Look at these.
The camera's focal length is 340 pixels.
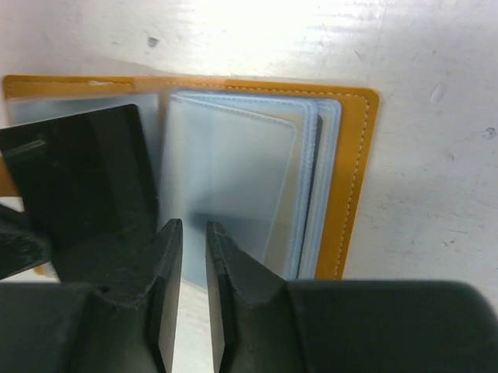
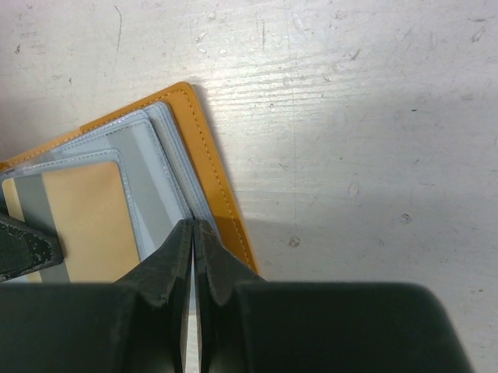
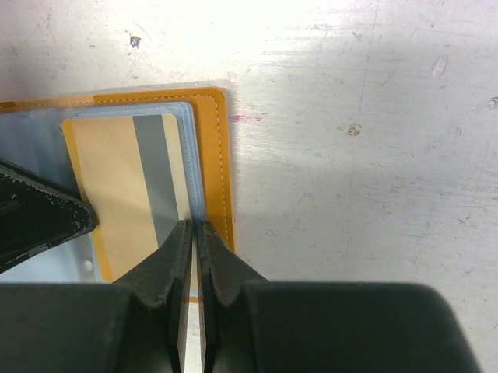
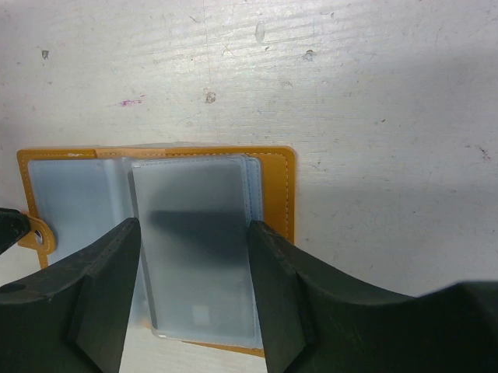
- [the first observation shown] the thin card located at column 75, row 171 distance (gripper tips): 5.5cm
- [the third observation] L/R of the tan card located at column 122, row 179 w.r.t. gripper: Left
